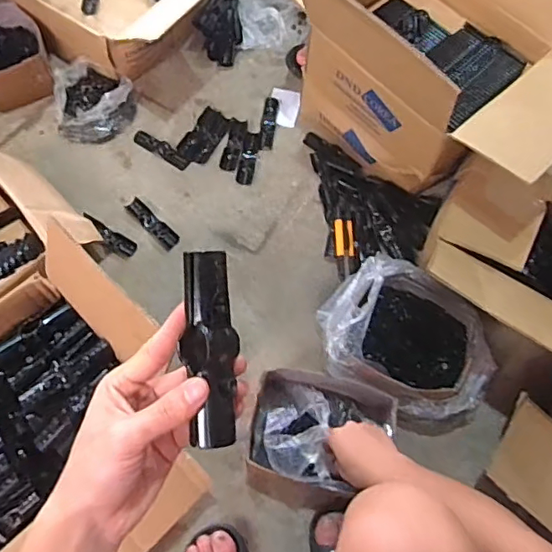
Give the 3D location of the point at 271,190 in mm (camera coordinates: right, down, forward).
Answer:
(-8, -168, 1064)

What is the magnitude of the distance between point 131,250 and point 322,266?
35.2 centimetres

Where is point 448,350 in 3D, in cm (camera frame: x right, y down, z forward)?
(27.8, 11.9, 89.0)

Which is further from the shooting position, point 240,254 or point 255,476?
point 240,254

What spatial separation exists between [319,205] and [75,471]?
0.770 m

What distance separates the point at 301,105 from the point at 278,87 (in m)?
0.104

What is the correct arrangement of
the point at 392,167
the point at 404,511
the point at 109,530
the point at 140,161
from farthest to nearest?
the point at 140,161 → the point at 392,167 → the point at 404,511 → the point at 109,530

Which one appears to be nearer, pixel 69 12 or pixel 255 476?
pixel 255 476

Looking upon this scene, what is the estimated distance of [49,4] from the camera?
1108mm

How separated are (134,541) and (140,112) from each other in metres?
0.801

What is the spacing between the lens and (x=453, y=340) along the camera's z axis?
89.2cm

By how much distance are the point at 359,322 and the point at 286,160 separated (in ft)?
1.363

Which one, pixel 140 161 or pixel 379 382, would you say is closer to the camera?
pixel 379 382

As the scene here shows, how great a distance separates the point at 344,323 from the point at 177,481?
34.1cm

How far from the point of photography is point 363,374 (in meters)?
0.825

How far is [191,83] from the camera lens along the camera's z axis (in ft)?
3.841

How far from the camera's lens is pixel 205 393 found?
0.357 metres

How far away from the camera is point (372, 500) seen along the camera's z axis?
0.457 meters

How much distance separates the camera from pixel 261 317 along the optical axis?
37.83 inches

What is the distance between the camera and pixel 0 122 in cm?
111.4

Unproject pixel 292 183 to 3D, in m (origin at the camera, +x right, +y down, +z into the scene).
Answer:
(0.033, -0.185, 1.073)

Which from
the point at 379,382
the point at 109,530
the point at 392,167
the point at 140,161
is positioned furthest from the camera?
the point at 140,161

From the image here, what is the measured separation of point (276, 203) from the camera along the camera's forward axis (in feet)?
3.453
